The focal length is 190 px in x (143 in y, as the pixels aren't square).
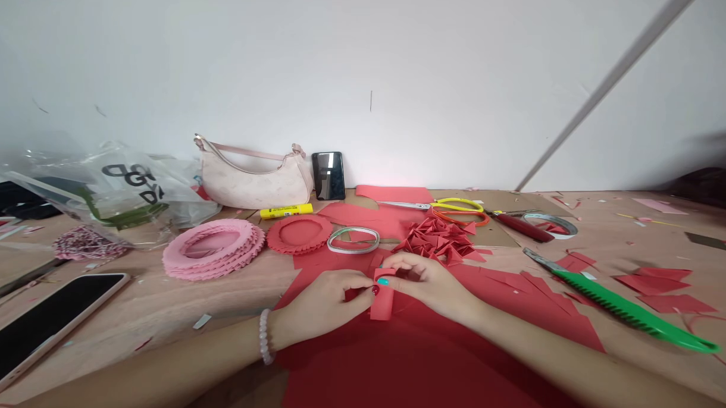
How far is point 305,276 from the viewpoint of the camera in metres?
0.285

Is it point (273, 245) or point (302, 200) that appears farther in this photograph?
point (302, 200)

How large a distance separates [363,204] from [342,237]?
0.451 ft

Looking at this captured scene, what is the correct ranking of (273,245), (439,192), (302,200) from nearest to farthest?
(273,245)
(302,200)
(439,192)

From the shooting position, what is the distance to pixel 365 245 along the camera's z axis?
349 mm

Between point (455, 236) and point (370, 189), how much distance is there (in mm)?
261

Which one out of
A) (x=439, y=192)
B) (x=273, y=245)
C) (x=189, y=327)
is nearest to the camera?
(x=189, y=327)

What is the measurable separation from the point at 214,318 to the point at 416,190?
0.524m

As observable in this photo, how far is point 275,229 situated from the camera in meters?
0.363

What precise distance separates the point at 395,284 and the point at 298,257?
17.4cm

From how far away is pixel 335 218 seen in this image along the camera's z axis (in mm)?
419

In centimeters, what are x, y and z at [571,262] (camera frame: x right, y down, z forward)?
(33.8, 12.6, 34.1)

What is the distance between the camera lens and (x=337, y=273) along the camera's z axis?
23.1 centimetres

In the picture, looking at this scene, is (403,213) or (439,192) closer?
(403,213)

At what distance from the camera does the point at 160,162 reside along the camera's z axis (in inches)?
12.71

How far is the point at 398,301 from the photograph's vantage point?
25.9 centimetres

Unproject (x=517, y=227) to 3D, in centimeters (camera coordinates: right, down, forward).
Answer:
(30.4, 6.1, 40.1)

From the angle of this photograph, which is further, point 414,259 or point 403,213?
point 403,213

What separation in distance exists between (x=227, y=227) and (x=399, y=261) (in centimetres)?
33.4

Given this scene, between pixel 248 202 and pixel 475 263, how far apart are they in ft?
1.569

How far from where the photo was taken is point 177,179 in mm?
342

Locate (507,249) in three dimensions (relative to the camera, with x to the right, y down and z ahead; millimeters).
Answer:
(254, 107, 359)

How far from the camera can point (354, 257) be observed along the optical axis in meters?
0.322
